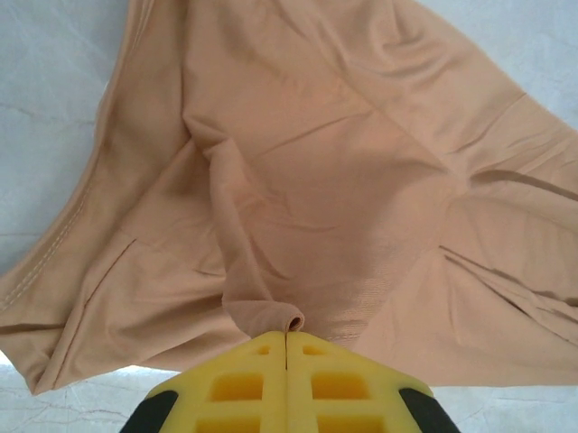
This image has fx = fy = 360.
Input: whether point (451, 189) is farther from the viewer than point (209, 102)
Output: Yep
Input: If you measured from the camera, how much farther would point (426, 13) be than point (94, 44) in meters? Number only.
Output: 0.058
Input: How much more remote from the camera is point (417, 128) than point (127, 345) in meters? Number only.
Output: 0.060
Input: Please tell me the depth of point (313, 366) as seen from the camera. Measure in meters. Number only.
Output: 0.071
